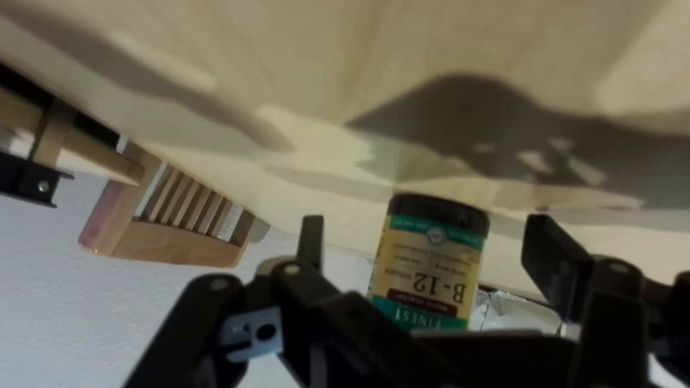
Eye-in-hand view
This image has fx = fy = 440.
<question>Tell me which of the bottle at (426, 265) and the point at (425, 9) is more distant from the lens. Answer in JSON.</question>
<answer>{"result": "bottle at (426, 265)"}</answer>
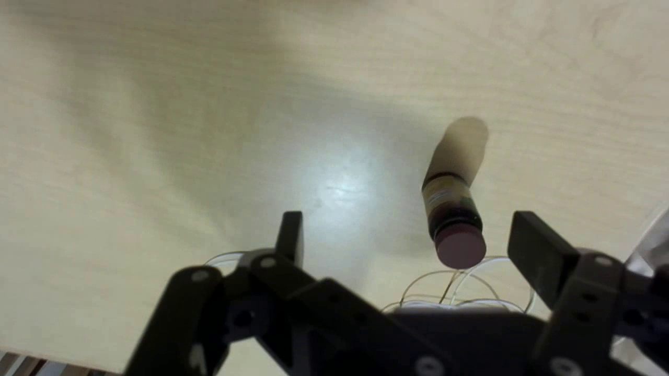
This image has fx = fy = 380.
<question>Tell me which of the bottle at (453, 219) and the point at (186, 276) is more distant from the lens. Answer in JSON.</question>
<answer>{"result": "bottle at (453, 219)"}</answer>
